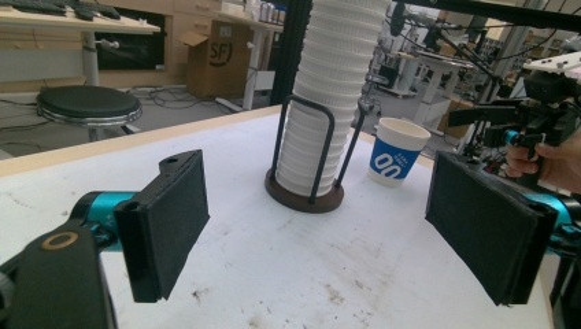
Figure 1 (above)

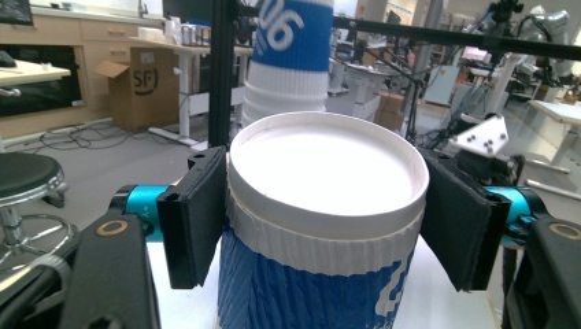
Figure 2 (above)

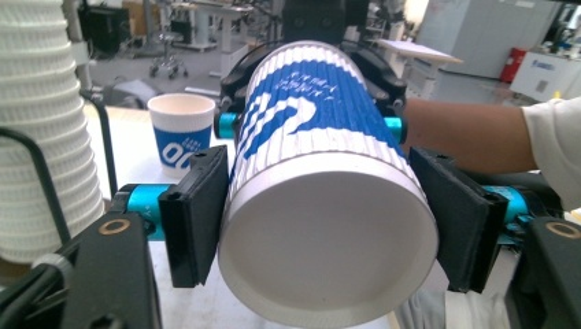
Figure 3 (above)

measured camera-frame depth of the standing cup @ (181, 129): 1.1 feet
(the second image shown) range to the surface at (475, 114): 8.8 feet
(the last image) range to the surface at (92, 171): 0.8 feet
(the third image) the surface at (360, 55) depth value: 0.7 feet
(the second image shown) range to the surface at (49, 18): 6.6 feet
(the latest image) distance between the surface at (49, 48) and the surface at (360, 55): 0.7 feet
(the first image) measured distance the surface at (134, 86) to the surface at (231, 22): 3.2 feet
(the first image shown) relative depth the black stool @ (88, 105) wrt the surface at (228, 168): 1.9 feet
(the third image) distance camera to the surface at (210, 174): 0.3 feet
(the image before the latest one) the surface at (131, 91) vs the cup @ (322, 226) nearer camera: the cup @ (322, 226)
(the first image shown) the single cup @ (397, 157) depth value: 1.4 feet
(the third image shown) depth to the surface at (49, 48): 0.6 feet
